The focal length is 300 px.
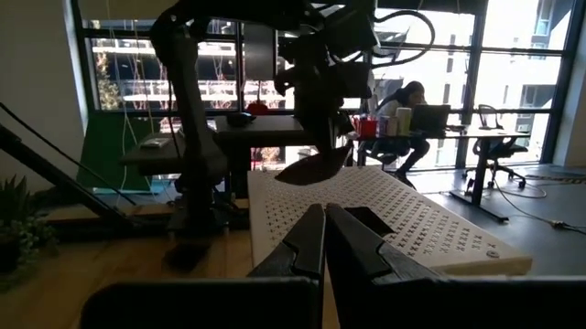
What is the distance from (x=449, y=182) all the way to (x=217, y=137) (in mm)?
3352

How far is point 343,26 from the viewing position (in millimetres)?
416

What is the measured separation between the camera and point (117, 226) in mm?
577

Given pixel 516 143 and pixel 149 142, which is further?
pixel 516 143

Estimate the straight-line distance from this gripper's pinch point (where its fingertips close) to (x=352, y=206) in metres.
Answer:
0.248

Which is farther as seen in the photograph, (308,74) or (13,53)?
(13,53)

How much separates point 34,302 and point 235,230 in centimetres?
32.3

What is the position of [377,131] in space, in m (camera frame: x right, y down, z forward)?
(0.619, -0.265, 2.338)

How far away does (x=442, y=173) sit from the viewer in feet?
12.765

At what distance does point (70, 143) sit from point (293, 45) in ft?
10.586

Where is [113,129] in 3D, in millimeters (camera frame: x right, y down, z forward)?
(-1777, -338, 2801)

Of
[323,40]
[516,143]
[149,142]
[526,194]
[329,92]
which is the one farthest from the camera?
[516,143]

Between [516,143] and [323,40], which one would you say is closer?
[323,40]

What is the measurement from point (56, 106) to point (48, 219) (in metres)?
2.825

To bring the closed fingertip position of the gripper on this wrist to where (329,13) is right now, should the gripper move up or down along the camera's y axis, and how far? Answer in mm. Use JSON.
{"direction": "up", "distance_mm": 242}

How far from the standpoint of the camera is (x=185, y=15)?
520mm

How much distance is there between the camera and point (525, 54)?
149.58 inches

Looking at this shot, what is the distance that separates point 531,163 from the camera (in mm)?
4213

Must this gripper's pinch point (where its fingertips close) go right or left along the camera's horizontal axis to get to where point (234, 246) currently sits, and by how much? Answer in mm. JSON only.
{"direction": "left", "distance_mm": 133}

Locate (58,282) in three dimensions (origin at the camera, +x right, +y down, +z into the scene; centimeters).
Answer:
(-36.9, 18.1, 44.8)

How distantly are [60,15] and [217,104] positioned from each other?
153.5cm

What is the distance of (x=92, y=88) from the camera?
2966mm

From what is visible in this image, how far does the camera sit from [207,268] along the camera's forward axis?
49.2 centimetres

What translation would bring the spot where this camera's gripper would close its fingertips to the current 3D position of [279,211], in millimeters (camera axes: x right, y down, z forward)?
(-33, 35, 227)

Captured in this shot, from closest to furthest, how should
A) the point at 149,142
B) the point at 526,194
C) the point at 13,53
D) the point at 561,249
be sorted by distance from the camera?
the point at 149,142
the point at 561,249
the point at 13,53
the point at 526,194

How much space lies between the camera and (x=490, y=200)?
10.424 ft

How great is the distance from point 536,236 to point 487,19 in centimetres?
269.2
